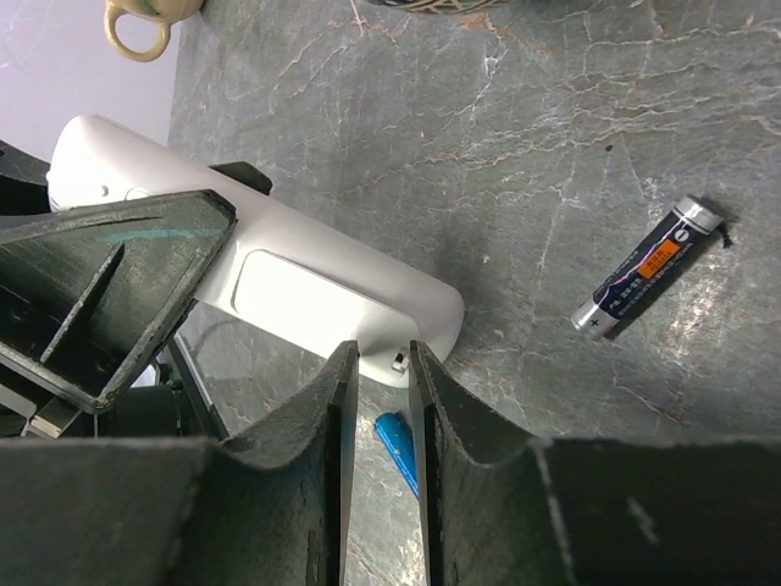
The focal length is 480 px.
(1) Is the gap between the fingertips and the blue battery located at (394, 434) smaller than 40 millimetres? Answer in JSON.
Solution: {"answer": false}
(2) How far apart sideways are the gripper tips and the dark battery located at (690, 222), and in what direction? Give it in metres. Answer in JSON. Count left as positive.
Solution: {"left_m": -0.070}
